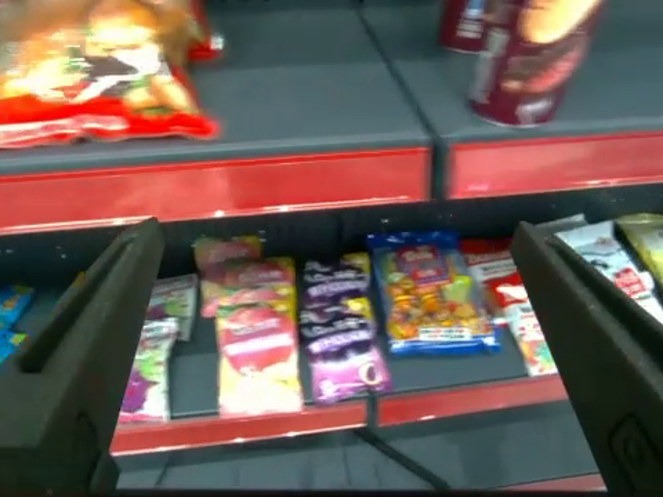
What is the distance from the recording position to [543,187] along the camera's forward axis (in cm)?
35.6

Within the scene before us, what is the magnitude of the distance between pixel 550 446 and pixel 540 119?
895 millimetres

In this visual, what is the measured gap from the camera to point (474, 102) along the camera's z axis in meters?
0.37

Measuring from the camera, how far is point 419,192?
1.134ft

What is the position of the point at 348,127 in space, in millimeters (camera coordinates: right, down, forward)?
(13, -91, 349)

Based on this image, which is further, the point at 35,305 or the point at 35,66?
the point at 35,305

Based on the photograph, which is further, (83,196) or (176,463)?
(176,463)

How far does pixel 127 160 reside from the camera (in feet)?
1.01

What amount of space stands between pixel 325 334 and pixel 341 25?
0.41 m

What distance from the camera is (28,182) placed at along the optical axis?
0.30m

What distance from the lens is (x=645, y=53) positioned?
0.47m

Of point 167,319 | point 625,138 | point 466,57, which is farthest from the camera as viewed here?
point 167,319

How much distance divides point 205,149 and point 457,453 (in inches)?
35.45

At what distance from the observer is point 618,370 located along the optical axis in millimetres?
88

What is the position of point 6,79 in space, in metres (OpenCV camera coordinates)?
(-0.230, -0.120, 0.312)

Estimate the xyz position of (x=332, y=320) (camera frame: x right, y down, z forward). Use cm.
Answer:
(0.0, 11.2, 69.7)

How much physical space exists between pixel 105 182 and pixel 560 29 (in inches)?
12.43

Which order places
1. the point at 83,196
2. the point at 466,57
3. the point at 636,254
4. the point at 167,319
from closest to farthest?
the point at 83,196
the point at 466,57
the point at 167,319
the point at 636,254

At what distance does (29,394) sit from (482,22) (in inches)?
18.52

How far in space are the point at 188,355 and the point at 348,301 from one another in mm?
256

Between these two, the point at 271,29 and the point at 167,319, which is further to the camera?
the point at 167,319

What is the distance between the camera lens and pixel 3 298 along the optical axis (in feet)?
2.27

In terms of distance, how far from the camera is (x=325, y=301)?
0.72 meters
